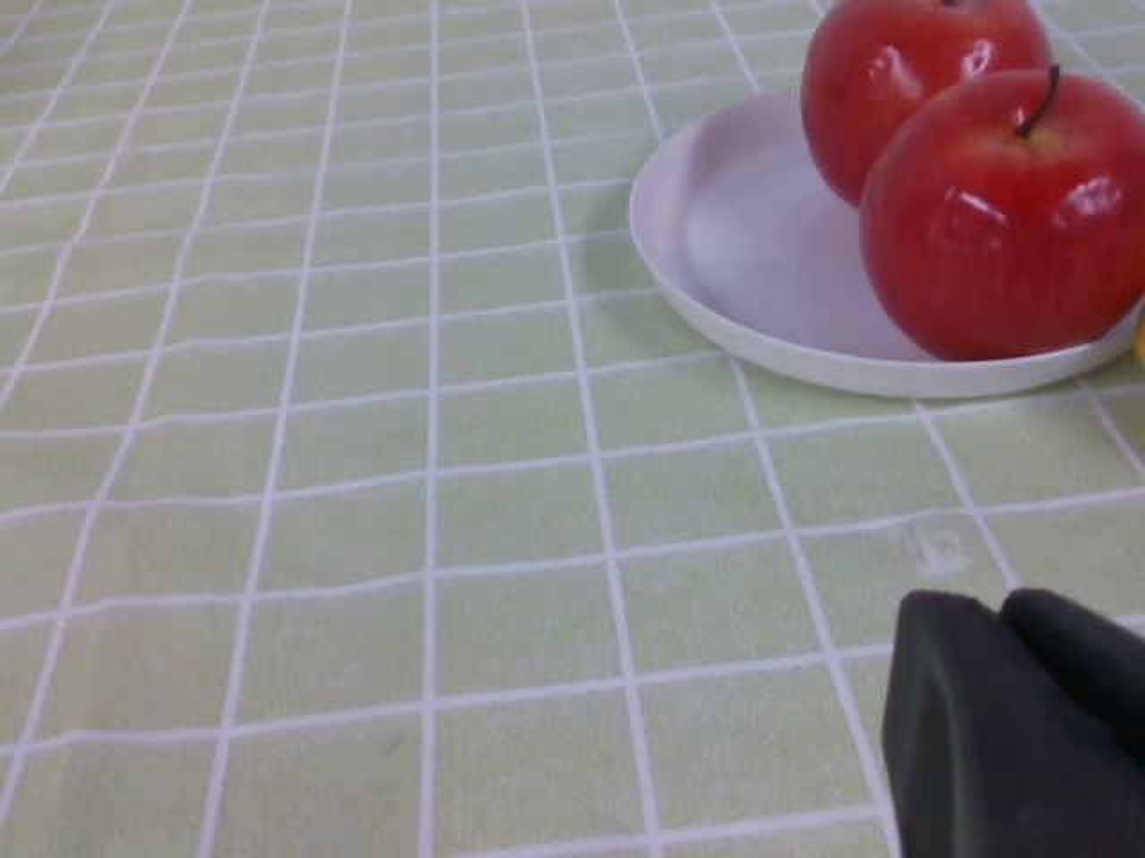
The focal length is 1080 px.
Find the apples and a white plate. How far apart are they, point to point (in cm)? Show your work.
Apples: pixel (1002, 215), depth ≈ 27.9 cm
White plate: pixel (734, 235), depth ≈ 39.4 cm
Offset across the image ≈ 5.3 cm
Depth offset = 39.4 - 27.9 = 11.5 cm
Straight-line distance = sqrt(offset across the image^2 + depth offset^2) = sqrt(5.3^2 + 11.5^2) = 12.7 cm
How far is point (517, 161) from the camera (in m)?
0.46
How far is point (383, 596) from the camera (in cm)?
28.8
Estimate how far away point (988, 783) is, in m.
0.07
